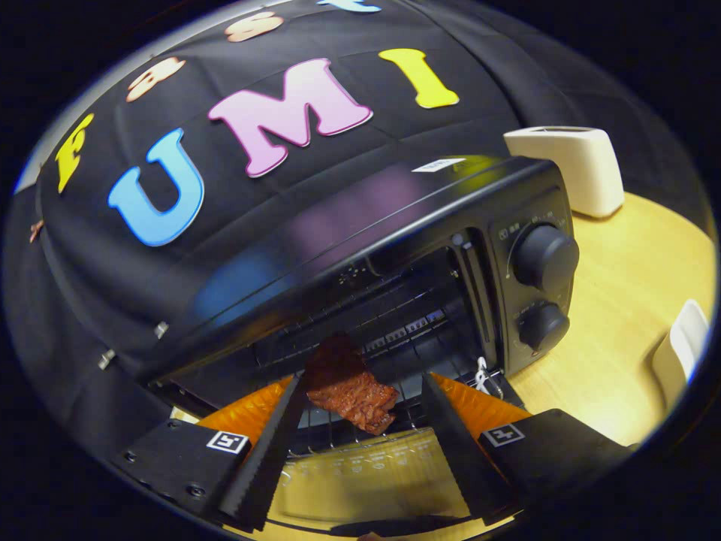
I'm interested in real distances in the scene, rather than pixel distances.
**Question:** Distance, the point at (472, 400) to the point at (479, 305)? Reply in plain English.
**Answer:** As the crow flies, the point at (472, 400) to the point at (479, 305) is 5.5 cm.

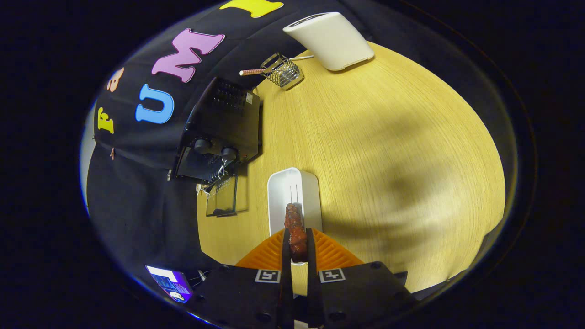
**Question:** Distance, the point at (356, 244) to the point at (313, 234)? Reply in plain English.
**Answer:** As the crow flies, the point at (356, 244) to the point at (313, 234) is 10.0 cm.

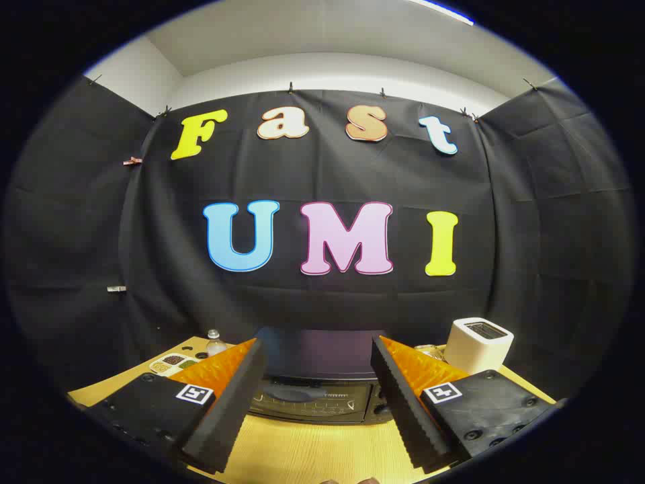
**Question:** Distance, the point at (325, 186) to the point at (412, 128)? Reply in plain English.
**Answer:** As the crow flies, the point at (325, 186) to the point at (412, 128) is 60.1 cm.

